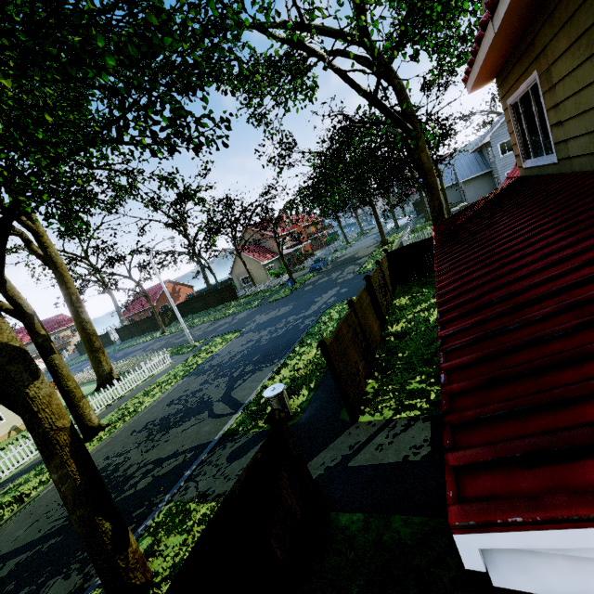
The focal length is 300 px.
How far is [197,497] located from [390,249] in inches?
1109

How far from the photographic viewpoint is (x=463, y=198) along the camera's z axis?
40469mm

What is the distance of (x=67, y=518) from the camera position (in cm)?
854

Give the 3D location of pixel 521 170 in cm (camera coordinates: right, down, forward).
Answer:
(501, -283, 664)

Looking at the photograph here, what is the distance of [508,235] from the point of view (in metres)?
3.42

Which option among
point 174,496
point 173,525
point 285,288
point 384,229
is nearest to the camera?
point 173,525

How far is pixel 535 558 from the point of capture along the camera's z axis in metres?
0.95

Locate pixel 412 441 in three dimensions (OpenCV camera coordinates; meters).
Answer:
(2.31, 2.89, 5.95)

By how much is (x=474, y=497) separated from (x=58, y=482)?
641cm

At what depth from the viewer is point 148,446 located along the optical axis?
35.3 feet

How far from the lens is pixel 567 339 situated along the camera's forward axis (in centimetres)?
146

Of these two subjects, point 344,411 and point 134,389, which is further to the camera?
point 134,389

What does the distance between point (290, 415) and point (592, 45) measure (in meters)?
8.81

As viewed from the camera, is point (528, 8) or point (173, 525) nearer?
point (528, 8)

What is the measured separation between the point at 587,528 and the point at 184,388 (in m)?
16.5

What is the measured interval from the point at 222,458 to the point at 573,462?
8781 millimetres

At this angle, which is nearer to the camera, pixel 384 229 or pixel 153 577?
pixel 153 577

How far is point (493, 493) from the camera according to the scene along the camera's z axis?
40.4 inches

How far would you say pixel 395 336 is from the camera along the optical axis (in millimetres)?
10898

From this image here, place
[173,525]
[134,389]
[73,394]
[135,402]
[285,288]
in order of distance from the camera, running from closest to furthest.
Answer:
[173,525]
[73,394]
[135,402]
[134,389]
[285,288]

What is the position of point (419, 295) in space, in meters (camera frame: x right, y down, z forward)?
(5.56, -0.06, 13.52)

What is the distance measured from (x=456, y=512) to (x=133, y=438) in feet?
45.9

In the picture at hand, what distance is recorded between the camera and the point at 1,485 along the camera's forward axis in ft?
40.8
